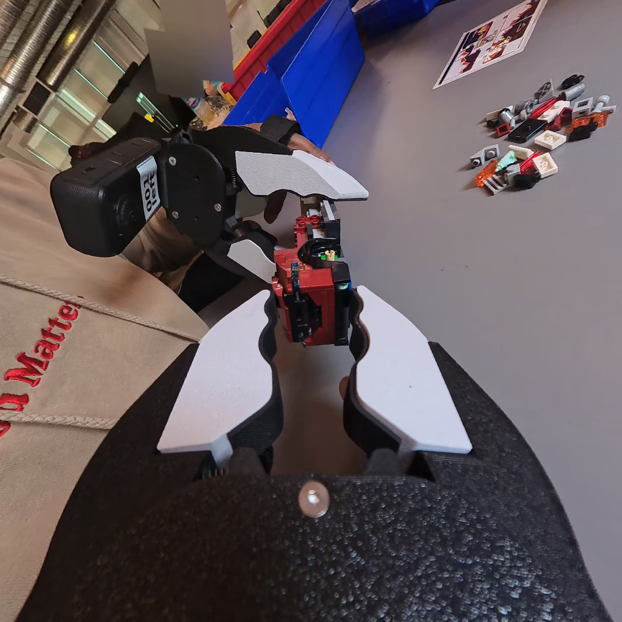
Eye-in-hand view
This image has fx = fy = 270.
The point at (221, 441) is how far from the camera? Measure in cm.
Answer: roughly 6 centimeters
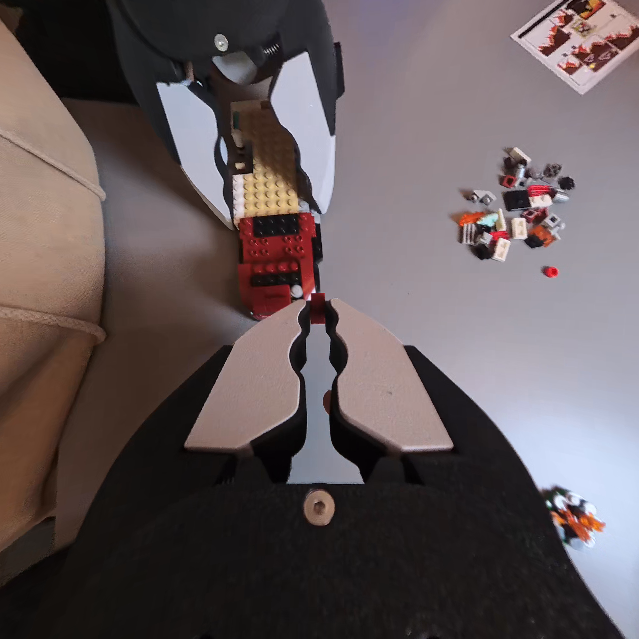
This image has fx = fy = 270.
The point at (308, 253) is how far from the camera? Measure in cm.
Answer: roughly 19 centimeters
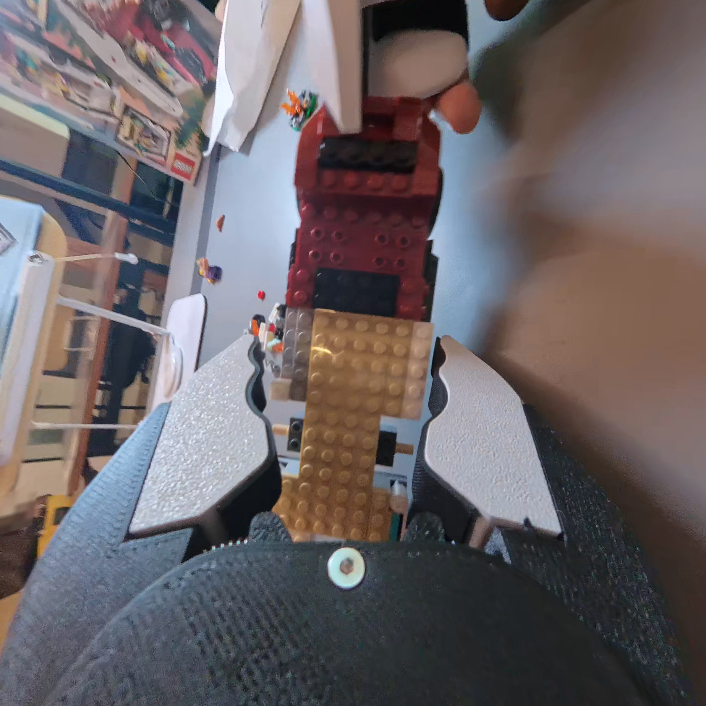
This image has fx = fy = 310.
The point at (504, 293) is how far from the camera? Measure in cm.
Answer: roughly 13 centimeters
